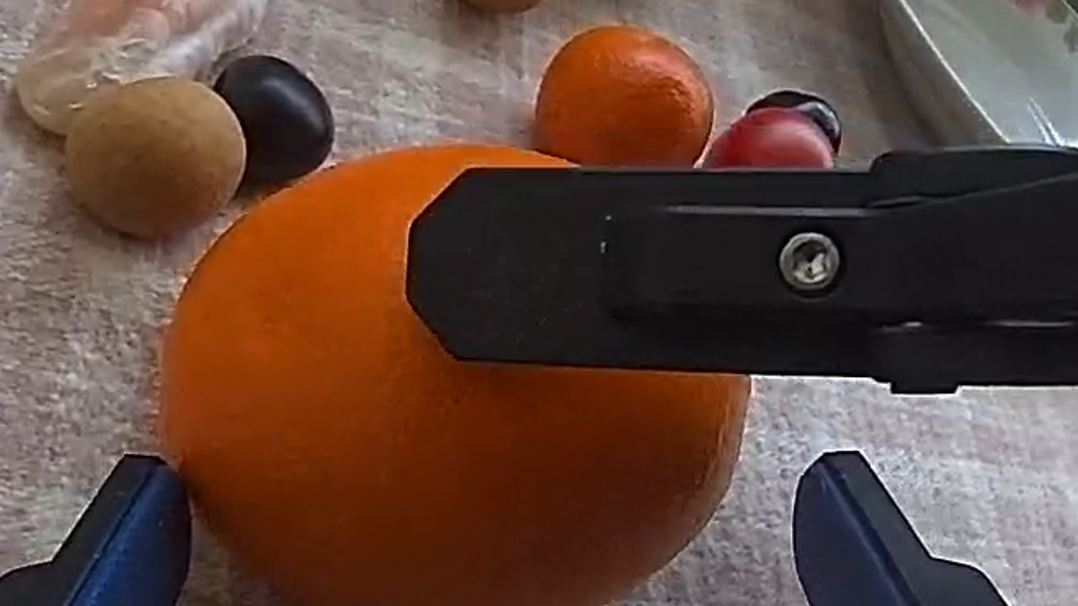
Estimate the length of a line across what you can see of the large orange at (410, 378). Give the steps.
True size ~ 6.2 cm
Edges: (258, 204), (606, 603)
Size in the image = sqrt((606 - 258)**2 + (603 - 204)**2) = 529 px
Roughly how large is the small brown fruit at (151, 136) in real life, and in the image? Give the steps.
True size ~ 2.4 cm
Edges: (141, 80), (169, 236)
Size in the image = sqrt((169 - 141)**2 + (236 - 80)**2) = 158 px
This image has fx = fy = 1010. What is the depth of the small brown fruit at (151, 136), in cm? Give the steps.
Depth = focal length * true size / size in the image = 1010 * 2.4 / 158 = 15.3 cm
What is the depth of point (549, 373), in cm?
10.1
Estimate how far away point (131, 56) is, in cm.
15.7
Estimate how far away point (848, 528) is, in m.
0.097
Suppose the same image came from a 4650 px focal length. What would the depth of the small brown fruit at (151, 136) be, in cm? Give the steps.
Depth = focal length * true size / size in the image = 4650 * 2.4 / 158 = 70.6 cm
